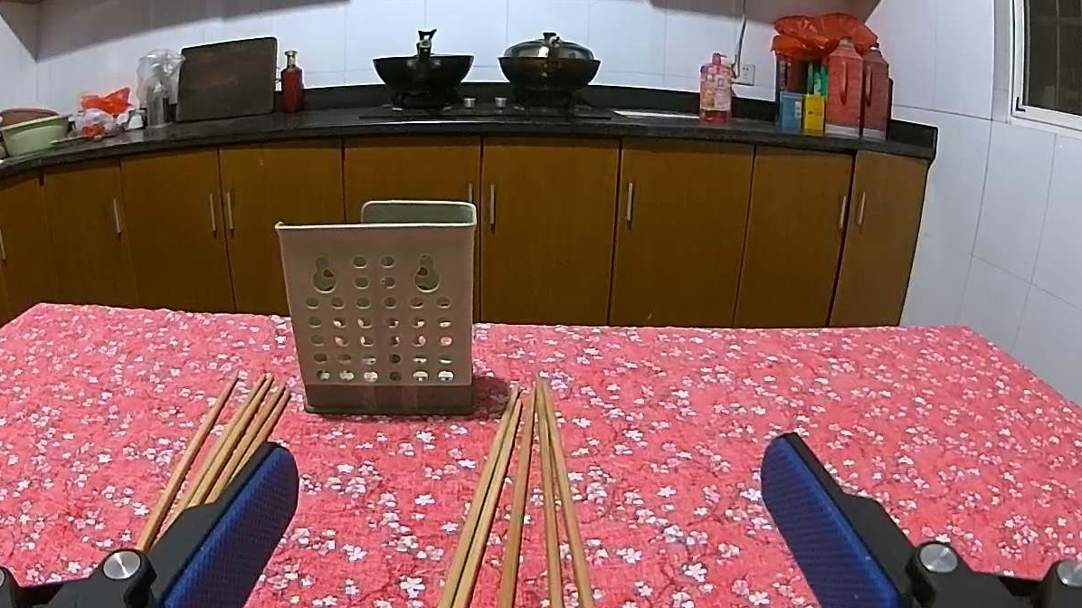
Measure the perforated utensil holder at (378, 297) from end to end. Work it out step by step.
Real size: about 15.6 cm
Endpoints: (377, 201), (377, 412)
Apparent size = 412 - 201 = 211 px
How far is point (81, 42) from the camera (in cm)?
167.3
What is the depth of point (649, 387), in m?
0.448
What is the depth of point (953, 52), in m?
1.394
